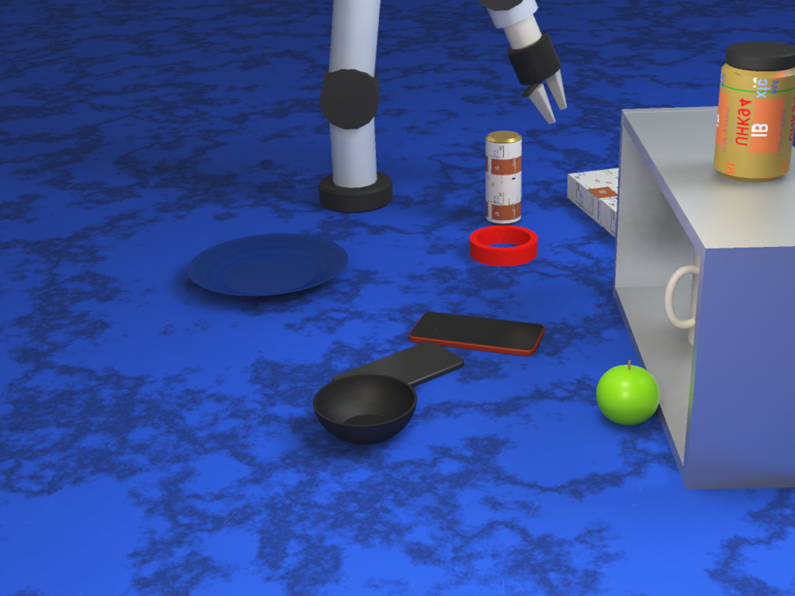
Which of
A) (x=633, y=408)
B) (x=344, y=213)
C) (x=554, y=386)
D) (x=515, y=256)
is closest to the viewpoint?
(x=633, y=408)

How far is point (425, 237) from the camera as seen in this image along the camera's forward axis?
1.65 m

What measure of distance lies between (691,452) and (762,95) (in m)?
0.34

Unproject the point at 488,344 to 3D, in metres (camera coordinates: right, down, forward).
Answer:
(0.107, 0.055, 1.311)

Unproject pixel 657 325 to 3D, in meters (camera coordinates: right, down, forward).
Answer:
(0.308, 0.033, 1.327)

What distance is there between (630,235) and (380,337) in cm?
33.8

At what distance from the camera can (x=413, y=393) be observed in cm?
115.2

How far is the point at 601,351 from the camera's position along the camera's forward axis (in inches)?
51.34

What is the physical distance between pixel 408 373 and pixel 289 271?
35.4 cm

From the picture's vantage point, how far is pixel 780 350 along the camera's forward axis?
98.3cm

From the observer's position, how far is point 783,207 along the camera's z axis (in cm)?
102.7

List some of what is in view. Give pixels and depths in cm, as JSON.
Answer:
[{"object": "can", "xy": [503, 177], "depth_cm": 164.7}, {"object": "plate", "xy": [268, 265], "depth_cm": 156.7}]

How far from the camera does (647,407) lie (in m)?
1.12

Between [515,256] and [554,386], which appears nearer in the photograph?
[554,386]

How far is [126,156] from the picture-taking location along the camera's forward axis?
6.818 feet

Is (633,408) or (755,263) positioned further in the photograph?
(633,408)

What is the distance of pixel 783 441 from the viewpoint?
1.02 m

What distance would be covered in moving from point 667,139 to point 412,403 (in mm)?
408
